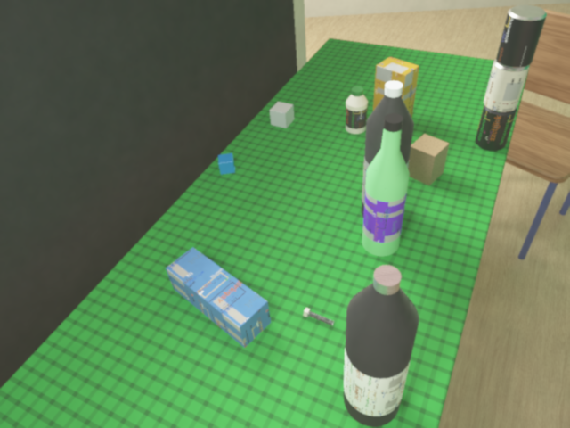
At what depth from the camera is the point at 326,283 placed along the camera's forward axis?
0.900m

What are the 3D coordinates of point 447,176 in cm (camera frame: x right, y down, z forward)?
(38.8, -9.0, 110.2)

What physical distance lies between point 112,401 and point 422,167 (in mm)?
791

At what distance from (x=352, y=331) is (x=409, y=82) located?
2.667 ft

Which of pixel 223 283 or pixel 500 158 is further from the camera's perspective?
pixel 500 158

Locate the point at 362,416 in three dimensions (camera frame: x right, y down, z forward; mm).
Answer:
(116, 300, 685)

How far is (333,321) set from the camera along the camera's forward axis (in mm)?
825

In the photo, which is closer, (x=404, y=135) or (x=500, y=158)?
(x=404, y=135)

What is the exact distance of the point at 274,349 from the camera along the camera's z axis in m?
0.806

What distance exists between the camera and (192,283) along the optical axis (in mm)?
841

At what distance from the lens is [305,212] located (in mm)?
1047

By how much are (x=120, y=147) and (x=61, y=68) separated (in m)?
0.239

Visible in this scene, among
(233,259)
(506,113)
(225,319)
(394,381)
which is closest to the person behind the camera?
(394,381)

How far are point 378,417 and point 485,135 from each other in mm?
760

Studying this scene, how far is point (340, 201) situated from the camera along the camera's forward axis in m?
1.066

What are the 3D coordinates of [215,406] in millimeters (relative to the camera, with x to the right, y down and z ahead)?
(-112, 308, 741)

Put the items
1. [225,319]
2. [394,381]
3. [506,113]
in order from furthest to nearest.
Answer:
[506,113], [225,319], [394,381]

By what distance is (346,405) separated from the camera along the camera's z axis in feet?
2.329

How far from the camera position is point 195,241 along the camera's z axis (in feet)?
3.304

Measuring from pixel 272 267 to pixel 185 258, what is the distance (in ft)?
0.572

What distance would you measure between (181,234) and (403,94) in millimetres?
657

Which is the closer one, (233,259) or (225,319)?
(225,319)

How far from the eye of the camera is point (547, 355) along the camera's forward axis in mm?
1674
